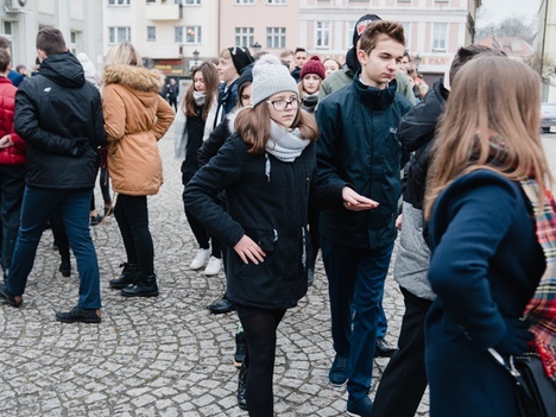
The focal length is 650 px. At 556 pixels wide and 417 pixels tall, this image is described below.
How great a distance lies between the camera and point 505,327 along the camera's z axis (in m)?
1.88

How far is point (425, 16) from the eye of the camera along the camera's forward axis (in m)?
47.9

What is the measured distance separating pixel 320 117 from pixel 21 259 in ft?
9.61

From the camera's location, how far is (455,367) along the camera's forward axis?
199 cm

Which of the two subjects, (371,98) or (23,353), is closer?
(371,98)

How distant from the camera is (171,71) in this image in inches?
2026

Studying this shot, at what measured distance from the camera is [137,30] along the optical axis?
52316 millimetres

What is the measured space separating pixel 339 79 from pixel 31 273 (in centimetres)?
347

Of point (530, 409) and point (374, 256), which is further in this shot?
point (374, 256)

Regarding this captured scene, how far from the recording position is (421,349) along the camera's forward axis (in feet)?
9.50

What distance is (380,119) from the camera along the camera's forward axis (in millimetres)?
3572

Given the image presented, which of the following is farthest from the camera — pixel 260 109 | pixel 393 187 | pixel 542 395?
pixel 393 187

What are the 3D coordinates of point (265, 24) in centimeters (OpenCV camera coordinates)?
(-94, -1427, 5030)

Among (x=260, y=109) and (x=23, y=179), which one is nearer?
(x=260, y=109)

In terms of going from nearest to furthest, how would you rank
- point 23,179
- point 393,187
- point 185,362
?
point 393,187 → point 185,362 → point 23,179

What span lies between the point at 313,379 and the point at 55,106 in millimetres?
2726

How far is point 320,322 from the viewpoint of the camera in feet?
16.7

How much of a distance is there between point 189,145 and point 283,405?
318 centimetres

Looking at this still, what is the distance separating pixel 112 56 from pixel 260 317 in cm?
315

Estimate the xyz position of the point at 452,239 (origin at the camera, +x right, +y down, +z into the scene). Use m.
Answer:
(0.49, 0.09, 1.81)

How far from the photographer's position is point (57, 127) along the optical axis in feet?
16.0

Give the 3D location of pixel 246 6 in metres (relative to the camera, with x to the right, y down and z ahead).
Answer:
(-2.41, -15.60, 50.19)

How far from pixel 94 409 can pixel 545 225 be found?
2791mm
